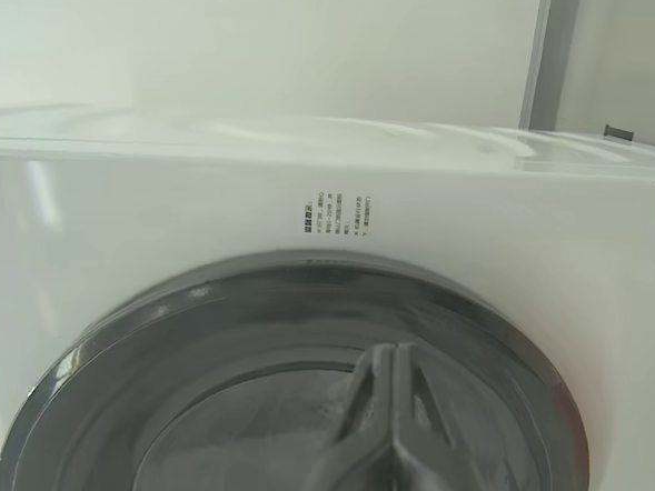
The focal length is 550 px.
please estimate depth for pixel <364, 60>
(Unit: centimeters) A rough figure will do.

98 centimeters

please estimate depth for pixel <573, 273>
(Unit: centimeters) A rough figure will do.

41 centimeters

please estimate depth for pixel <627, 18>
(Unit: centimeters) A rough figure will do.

82 centimeters

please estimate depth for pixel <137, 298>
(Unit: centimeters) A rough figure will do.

41 centimeters

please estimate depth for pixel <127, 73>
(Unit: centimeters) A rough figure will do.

99 centimeters

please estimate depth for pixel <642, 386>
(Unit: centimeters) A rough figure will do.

44 centimeters

